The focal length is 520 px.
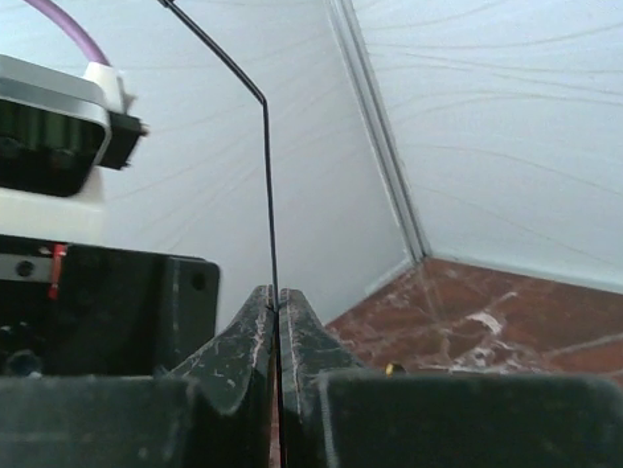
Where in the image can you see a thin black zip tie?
(267, 152)

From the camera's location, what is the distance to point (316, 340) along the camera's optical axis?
99 mm

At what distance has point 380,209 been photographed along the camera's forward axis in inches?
38.74

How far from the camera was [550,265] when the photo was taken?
0.782 meters

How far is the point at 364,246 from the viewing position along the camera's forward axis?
3.188 ft

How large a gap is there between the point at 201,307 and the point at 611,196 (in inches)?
24.60

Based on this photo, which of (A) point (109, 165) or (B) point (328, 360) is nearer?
(B) point (328, 360)

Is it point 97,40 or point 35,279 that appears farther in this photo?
point 97,40

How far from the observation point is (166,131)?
0.767m

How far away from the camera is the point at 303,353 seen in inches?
3.64

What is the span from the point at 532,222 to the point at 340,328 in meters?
0.333

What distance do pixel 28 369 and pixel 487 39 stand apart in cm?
68.7

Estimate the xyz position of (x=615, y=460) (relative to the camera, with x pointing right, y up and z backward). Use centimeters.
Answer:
(1.8, -1.3, -3.1)

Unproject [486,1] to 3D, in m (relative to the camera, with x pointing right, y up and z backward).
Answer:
(0.221, 0.295, -0.668)

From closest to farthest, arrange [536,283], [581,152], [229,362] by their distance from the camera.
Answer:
[229,362] → [581,152] → [536,283]

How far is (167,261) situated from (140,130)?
5.1cm

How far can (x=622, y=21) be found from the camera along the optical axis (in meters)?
0.555

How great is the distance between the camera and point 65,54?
687 mm
